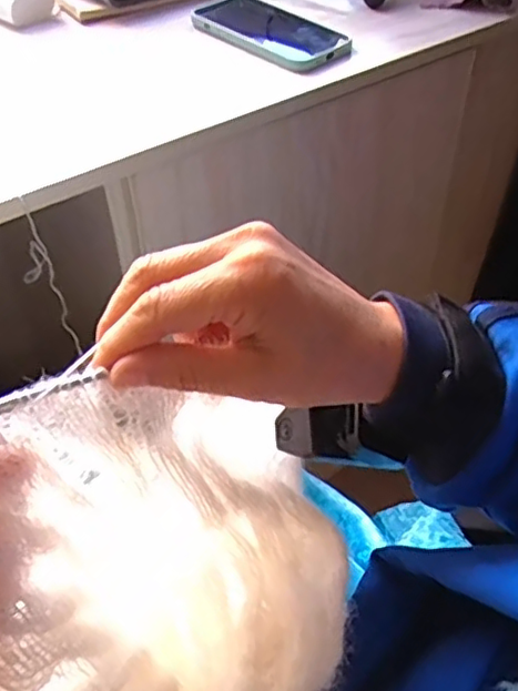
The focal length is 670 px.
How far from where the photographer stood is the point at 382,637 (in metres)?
0.317

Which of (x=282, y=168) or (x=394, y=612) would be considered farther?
(x=282, y=168)

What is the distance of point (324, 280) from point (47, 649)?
164 mm

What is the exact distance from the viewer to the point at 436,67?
652 mm

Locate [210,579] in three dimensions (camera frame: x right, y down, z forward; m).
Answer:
(-0.023, 0.111, 0.330)

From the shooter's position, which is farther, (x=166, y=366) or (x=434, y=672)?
(x=434, y=672)

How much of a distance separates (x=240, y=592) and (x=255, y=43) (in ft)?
1.579

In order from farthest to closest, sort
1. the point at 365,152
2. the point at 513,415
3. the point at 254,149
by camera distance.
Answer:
the point at 365,152, the point at 254,149, the point at 513,415

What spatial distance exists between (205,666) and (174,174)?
1.201 feet

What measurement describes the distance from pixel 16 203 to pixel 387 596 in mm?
348

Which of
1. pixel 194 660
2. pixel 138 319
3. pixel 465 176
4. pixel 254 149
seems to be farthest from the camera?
pixel 465 176

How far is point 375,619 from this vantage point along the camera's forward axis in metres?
0.322

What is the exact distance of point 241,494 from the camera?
30.0 centimetres

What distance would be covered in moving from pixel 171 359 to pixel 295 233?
1.466ft

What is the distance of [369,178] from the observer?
27.56 inches

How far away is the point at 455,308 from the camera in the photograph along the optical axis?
0.307 metres

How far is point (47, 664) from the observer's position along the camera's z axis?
0.240 meters

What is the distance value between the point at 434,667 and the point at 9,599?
7.21 inches

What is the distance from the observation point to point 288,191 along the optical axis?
63.8 centimetres

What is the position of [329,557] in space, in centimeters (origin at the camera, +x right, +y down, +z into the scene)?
(3.3, 9.7, 31.4)

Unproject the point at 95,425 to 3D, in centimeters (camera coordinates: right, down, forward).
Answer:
(-5.9, 2.9, 24.9)

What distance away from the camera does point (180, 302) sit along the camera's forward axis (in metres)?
0.240

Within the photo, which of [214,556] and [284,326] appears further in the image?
[214,556]
